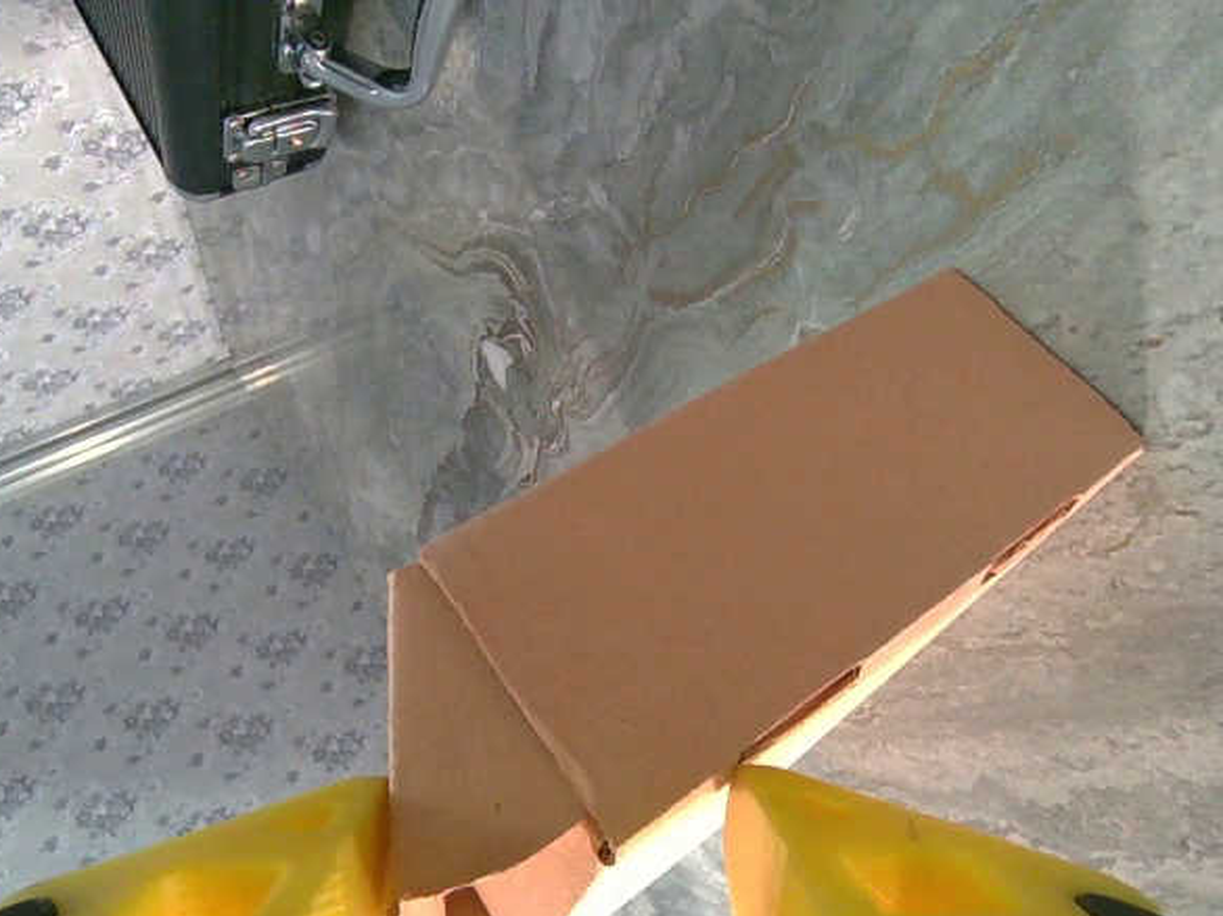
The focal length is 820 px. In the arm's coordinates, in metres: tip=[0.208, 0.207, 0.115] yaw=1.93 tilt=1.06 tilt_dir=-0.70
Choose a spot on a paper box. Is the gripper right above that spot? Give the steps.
Paper box: pixel (676, 611)
Where the gripper would land: (566, 812)
Error right in the picture ≈ -0.008 m (measured parallel to the ground, though from here the point appears right of the landing spot)
Error up in the picture ≈ 0.014 m
Picture right, in the arm's axes = (cos(yaw), sin(yaw)) = (cos(1.93), sin(1.93)) = (-0.352, 0.936)
Picture up, in the arm's axes = (-sin(yaw), cos(yaw)) = (-0.936, -0.352)
Move = error right × picture right + error up × picture up = -0.008 × (-0.352, 0.936) + 0.014 × (-0.936, -0.352) = (-0.010, -0.012) m
New position = tip + move = (0.208, 0.207) + (-0.010, -0.012) = (0.198, 0.195) m
Length of the move = √((-0.010)² + (-0.012)²) = 0.016 m
Lined up (within 0.02 m)? 0.016 < 0.02, so yes
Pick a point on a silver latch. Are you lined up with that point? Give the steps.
Silver latch: pixel (264, 136)
Where the gripper would land: (566, 812)
Error right in the picture ≈ -0.256 m
Error up in the picture ≈ -0.038 m (measured parallel to the ground, though from here the point appears above the landing spot)
Picture right, in the arm's axes = (cos(yaw), sin(yaw)) = (cos(1.93), sin(1.93)) = (-0.352, 0.936)
Picture up, in the arm's axes = (-sin(yaw), cos(yaw)) = (-0.936, -0.352)
Move = error right × picture right + error up × picture up = -0.256 × (-0.352, 0.936) + (-0.038) × (-0.936, -0.352) = (0.126, -0.226) m
New position = tip + move = (0.208, 0.207) + (0.126, -0.226) = (0.334, -0.019) m
Length of the move = √(0.126² + (-0.226)²) = 0.259 m
Lined up (within 0.02 m)? 0.259 ≥ 0.02, so no
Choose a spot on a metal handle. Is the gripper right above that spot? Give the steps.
Metal handle: pixel (375, 84)
Where the gripper would land: (566, 812)
Error right in the picture ≈ -0.213 m
Error up in the picture ≈ -0.012 m (measured parallel to the ground, though from here the point appears above the landing spot)
Picture right, in the arm's axes = (cos(yaw), sin(yaw)) = (cos(1.93), sin(1.93)) = (-0.352, 0.936)
Picture up, in the arm's axes = (-sin(yaw), cos(yaw)) = (-0.936, -0.352)
Move = error right × picture right + error up × picture up = -0.213 × (-0.352, 0.936) + (-0.012) × (-0.936, -0.352) = (0.086, -0.195) m
New position = tip + move = (0.208, 0.207) + (0.086, -0.195) = (0.294, 0.012) m
Length of the move = √(0.086² + (-0.195)²) = 0.213 m
Lined up (within 0.02 m)? 0.213 ≥ 0.02, so no
